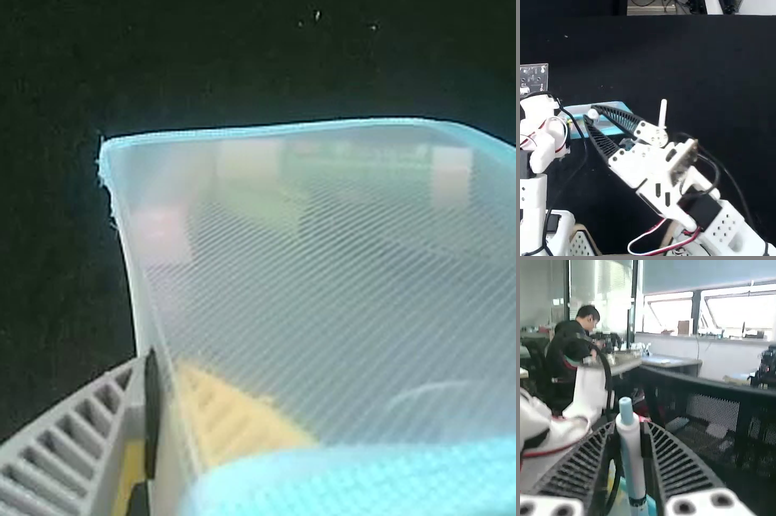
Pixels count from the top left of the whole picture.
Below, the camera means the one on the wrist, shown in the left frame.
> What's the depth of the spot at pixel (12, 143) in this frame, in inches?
Close to 13.2 in.
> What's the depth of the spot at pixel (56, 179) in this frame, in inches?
Close to 13.1 in.
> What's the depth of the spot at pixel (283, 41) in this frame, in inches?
Close to 13.5 in.
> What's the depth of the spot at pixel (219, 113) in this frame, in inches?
Close to 13.2 in.
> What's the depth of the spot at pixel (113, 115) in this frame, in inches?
Close to 13.3 in.
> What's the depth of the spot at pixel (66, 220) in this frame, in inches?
Close to 12.9 in.
